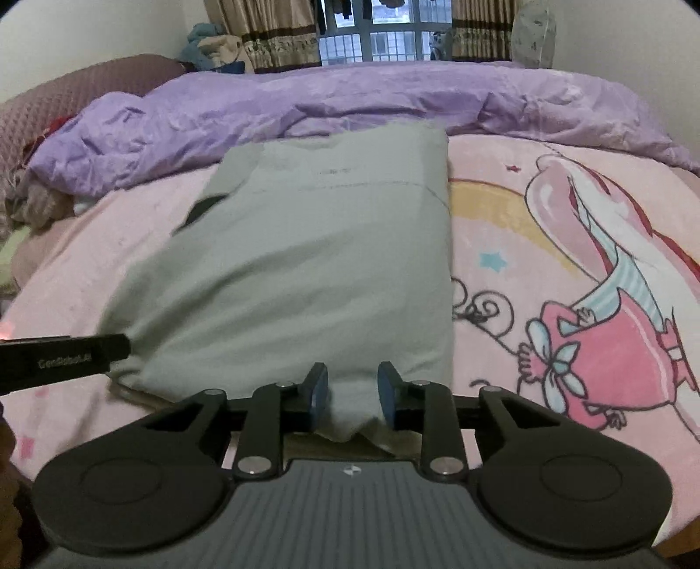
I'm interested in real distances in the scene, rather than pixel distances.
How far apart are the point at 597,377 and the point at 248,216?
0.989 ft

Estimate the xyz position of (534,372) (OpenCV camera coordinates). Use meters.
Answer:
(0.132, 0.056, 0.202)

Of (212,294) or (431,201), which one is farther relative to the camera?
(431,201)

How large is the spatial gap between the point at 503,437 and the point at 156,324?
20.4cm

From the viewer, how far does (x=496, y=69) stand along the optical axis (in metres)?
0.66

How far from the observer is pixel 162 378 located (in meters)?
0.17

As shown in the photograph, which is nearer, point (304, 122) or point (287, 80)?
point (304, 122)

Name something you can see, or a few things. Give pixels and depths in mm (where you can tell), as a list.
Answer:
- window (385,31)
- pink blanket (569,244): 293 mm
- duvet stand striped curtains (279,35): 1827 mm
- rumpled purple duvet (332,105): 585 mm

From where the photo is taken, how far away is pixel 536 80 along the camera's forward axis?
0.60 meters

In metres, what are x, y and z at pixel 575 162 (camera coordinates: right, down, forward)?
(0.390, -0.228, 0.430)

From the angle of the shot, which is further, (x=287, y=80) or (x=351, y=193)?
(x=287, y=80)

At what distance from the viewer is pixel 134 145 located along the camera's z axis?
2.217ft

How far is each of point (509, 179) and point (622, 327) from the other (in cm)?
27.0

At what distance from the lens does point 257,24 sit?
174.0cm

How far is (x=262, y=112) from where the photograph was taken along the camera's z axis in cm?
69.3

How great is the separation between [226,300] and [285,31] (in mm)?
2577

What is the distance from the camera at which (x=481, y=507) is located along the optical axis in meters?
0.04

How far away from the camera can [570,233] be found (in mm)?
305
